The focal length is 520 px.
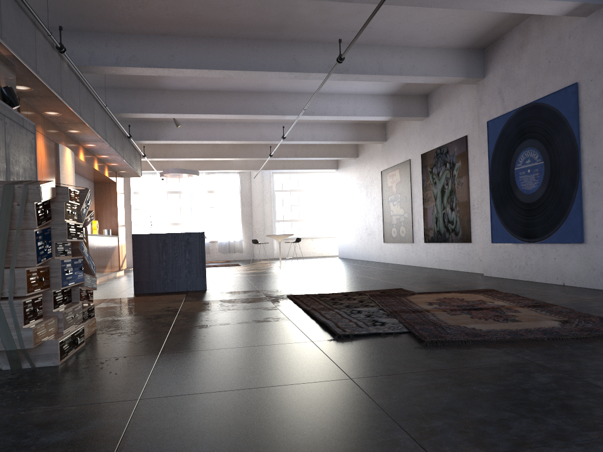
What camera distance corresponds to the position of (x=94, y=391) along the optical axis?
279cm

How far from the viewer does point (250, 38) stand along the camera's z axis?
26.9ft

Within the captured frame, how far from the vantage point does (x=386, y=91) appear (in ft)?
37.7

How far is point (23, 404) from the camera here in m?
2.61

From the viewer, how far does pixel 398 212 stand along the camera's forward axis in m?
14.1

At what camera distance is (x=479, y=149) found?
936 cm

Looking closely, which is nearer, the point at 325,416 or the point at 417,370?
the point at 325,416

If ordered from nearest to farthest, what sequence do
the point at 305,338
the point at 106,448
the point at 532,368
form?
the point at 106,448, the point at 532,368, the point at 305,338

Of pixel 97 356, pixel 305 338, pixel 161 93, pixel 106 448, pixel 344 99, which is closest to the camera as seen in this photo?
pixel 106 448

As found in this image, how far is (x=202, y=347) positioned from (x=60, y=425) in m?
1.60

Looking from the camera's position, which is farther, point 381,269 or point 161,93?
point 381,269

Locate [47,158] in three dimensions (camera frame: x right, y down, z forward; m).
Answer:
(-4.10, -1.18, 7.76)

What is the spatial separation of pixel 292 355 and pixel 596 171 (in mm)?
5027

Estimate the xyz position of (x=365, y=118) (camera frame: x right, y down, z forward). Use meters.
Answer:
(0.96, -2.70, 11.85)

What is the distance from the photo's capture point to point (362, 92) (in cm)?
1153

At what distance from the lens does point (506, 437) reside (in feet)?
6.41

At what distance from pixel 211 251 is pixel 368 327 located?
60.6 ft

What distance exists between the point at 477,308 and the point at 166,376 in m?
3.18

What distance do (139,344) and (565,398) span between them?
3051 mm

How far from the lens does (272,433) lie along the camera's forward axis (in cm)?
209

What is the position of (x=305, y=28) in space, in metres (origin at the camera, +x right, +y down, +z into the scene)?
(-0.27, -3.17, 7.90)

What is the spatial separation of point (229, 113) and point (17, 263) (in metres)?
8.05

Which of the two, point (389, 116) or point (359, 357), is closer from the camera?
point (359, 357)
